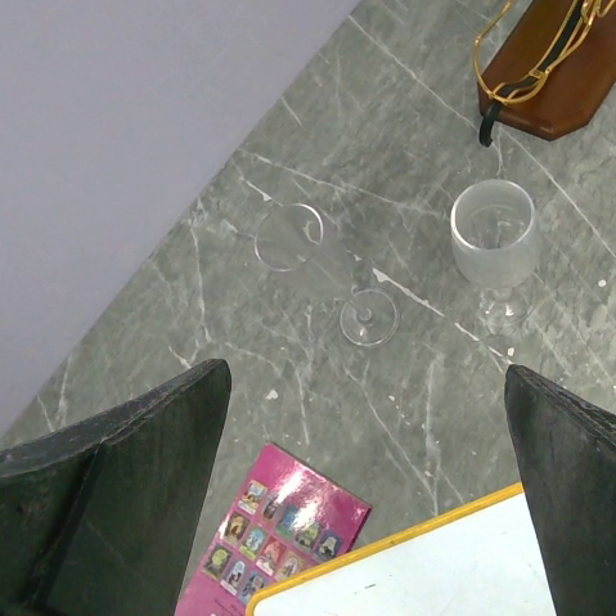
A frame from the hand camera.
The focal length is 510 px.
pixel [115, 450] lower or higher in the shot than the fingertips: lower
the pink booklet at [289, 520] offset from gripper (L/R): left: 8.3 cm
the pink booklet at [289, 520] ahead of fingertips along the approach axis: 8.2 cm
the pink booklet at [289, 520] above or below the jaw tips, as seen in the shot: below
